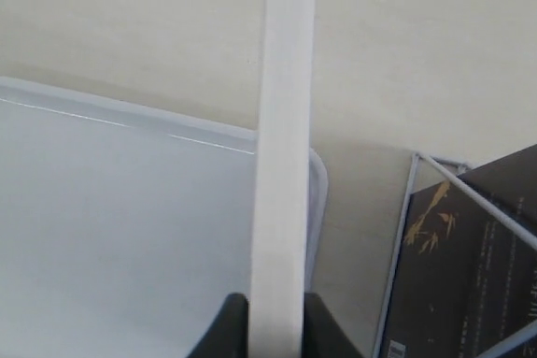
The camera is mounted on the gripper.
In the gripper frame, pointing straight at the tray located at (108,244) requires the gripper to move down.
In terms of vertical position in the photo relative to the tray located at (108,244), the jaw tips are further down.
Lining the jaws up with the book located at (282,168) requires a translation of 0.1 inches to the right and 1.8 inches up.
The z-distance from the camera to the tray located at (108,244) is 12.2 inches.
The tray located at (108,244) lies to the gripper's left.
